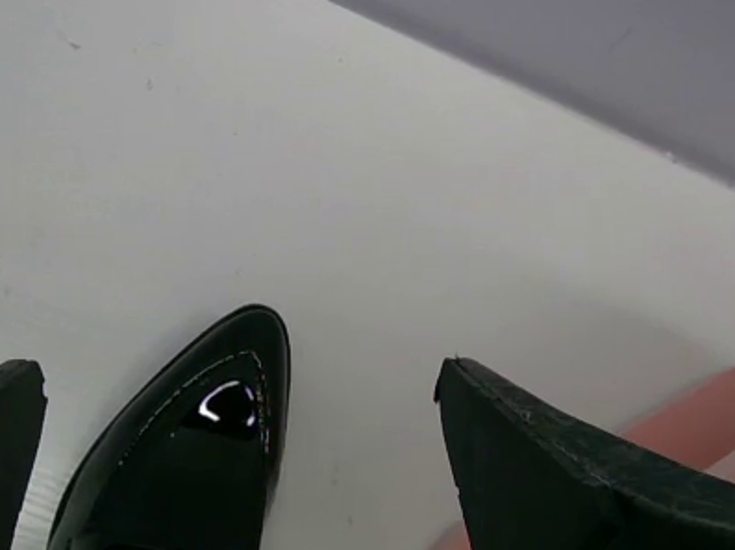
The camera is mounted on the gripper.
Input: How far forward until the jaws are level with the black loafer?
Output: approximately 1.3 in
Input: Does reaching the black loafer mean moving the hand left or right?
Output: left
